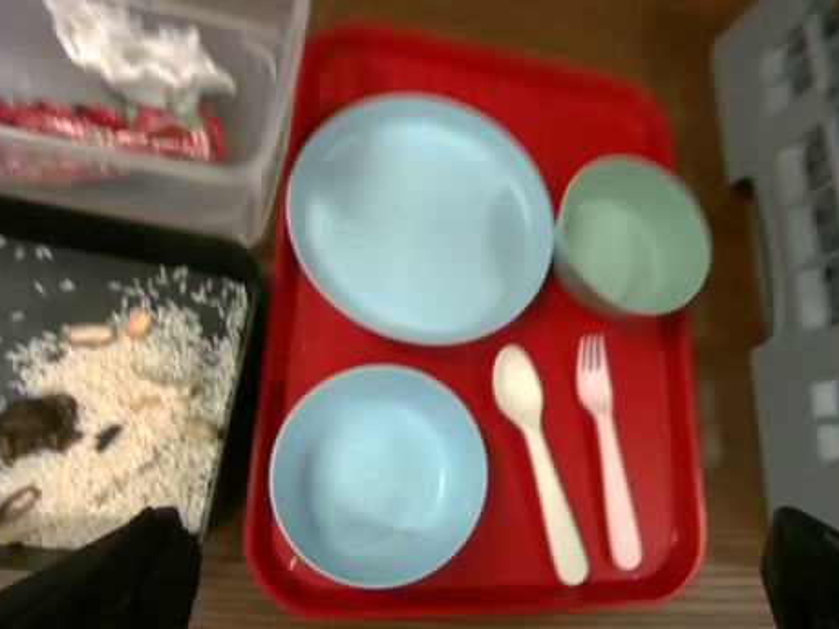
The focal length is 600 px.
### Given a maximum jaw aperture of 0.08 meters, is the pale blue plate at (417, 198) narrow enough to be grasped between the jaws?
No.

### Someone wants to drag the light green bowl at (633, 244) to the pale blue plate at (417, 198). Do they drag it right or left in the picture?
left

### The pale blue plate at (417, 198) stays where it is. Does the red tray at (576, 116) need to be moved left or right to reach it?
left

